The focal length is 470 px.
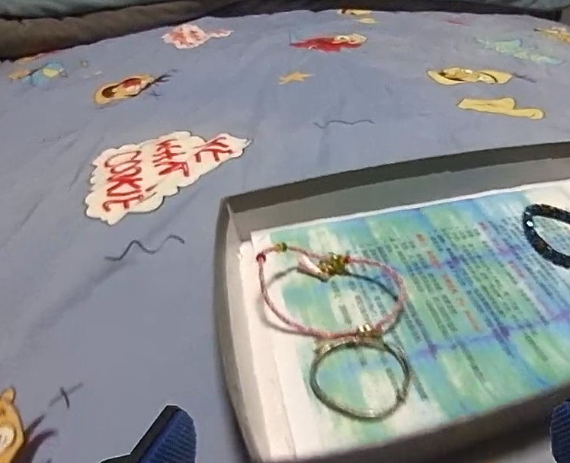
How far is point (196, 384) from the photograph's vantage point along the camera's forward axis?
217mm

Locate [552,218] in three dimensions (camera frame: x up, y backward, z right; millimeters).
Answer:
(13, -292, 186)

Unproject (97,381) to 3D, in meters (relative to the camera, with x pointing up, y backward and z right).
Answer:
(-0.074, -0.221, -0.100)

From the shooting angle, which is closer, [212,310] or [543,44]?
[212,310]

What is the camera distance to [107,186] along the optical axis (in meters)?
0.392

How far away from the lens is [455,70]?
2.026 feet

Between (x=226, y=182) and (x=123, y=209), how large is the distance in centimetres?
8.6

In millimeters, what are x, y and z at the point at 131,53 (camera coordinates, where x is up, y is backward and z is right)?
(336, -815, -300)

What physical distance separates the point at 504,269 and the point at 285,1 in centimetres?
102.0

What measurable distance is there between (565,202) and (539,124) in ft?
0.560

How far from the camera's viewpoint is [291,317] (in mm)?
249

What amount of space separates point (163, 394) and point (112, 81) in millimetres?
609

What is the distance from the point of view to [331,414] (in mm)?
194

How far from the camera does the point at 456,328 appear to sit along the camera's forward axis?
0.225 metres

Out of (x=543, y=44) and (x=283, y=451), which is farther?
(x=543, y=44)

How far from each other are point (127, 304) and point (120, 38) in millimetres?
892

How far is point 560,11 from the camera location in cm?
108.4

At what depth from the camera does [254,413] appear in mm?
191

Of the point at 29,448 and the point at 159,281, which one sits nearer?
the point at 29,448

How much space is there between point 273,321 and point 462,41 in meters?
0.737

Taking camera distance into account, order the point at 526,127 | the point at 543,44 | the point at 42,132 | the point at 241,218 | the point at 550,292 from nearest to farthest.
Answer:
1. the point at 550,292
2. the point at 241,218
3. the point at 526,127
4. the point at 42,132
5. the point at 543,44

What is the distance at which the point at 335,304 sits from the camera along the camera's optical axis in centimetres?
25.3

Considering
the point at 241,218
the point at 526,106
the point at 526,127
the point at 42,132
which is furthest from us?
the point at 42,132
